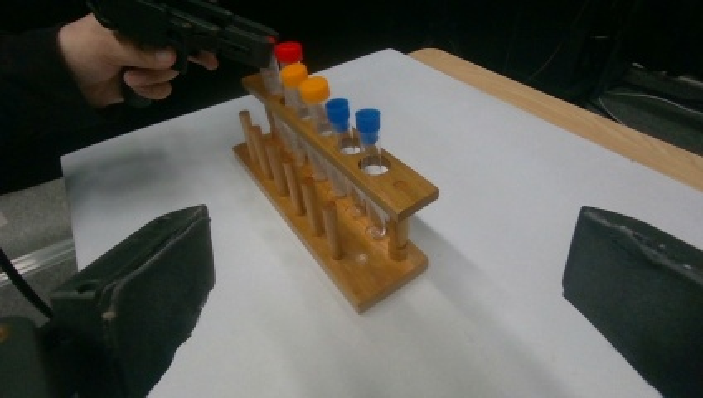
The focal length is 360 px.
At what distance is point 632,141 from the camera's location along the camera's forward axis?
16.82 inches

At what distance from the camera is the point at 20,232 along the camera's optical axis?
1232 mm

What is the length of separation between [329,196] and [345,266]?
0.260 ft

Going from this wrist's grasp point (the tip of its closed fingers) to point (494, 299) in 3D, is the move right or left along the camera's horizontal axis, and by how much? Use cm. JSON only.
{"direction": "right", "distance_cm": 9.7}

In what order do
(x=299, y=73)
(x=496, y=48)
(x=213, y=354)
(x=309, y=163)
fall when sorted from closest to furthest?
(x=213, y=354), (x=299, y=73), (x=309, y=163), (x=496, y=48)

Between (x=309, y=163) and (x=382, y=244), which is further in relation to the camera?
(x=309, y=163)

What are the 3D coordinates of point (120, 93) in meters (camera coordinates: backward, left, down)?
(-0.334, 0.216, -0.098)

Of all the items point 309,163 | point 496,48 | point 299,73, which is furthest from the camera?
point 496,48

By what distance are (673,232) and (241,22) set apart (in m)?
0.407

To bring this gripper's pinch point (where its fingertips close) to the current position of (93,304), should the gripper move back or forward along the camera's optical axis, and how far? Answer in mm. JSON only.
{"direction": "back", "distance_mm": 59}

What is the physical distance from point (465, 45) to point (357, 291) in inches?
59.84

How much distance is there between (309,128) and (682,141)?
1727 mm

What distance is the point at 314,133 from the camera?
0.283m

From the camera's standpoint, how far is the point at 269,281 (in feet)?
0.938

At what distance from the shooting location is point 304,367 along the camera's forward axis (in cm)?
23.5

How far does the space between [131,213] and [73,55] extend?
144mm

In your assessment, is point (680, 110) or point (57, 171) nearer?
point (57, 171)

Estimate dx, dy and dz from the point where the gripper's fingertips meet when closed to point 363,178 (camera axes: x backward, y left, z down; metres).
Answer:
(-0.128, 0.000, -0.020)

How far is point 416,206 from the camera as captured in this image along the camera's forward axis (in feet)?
0.734

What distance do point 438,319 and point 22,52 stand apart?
382mm

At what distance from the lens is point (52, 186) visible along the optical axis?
1.405 m

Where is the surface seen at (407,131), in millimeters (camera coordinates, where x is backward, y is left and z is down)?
(-430, -67, -79)

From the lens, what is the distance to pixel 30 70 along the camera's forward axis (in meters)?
0.288

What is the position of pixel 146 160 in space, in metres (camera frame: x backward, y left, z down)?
(-0.414, 0.236, -0.044)

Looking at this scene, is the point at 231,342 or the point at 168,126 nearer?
the point at 231,342

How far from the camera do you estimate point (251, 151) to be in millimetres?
365

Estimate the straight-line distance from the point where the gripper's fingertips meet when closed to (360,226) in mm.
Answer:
192
